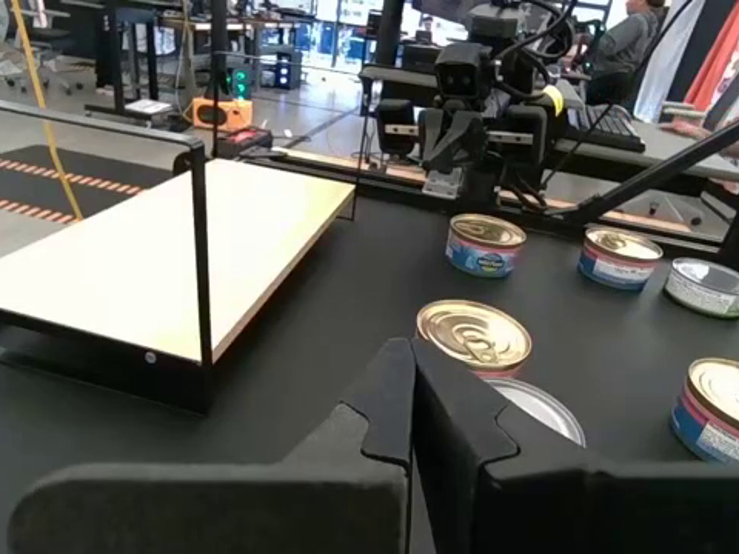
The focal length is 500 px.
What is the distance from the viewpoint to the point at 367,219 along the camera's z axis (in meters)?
0.67

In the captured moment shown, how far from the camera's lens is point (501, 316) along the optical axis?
40.2cm

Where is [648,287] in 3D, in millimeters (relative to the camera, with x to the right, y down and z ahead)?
(337, 12, 606)

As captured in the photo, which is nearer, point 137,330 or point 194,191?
point 194,191

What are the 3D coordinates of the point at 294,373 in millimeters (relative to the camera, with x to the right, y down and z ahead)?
(-56, 73, 375)

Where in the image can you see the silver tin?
[538, 414]

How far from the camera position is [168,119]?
382.1cm

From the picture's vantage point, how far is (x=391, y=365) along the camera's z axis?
8.9 cm

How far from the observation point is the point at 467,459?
63mm

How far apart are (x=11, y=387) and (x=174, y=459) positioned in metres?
0.13

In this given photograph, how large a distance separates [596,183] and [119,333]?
1.02m

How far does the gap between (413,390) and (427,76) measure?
3.624 ft

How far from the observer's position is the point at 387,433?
0.07 m

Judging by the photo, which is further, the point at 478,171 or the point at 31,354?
the point at 478,171

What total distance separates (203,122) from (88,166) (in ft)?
3.50

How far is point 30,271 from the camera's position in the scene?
360 millimetres

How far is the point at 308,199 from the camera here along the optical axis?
591 mm

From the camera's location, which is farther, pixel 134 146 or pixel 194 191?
pixel 134 146

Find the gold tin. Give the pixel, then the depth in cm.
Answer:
(473,334), 37.8 cm
